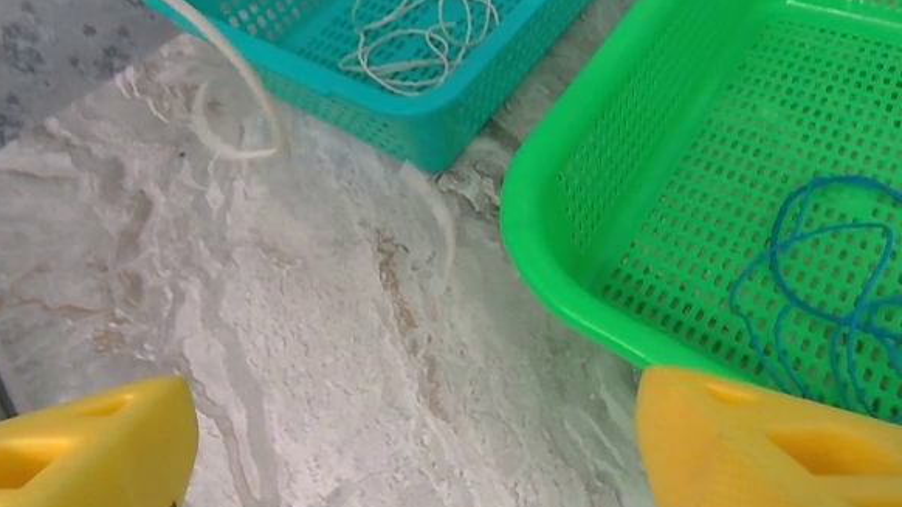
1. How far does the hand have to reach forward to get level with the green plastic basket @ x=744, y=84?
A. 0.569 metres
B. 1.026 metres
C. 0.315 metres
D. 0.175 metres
C.
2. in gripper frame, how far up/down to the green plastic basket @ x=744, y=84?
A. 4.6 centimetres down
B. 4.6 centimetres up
A.
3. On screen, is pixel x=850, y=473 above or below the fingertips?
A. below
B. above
A.
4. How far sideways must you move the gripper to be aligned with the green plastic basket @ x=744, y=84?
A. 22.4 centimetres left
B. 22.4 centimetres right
B.
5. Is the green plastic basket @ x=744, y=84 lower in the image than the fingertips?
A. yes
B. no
B.
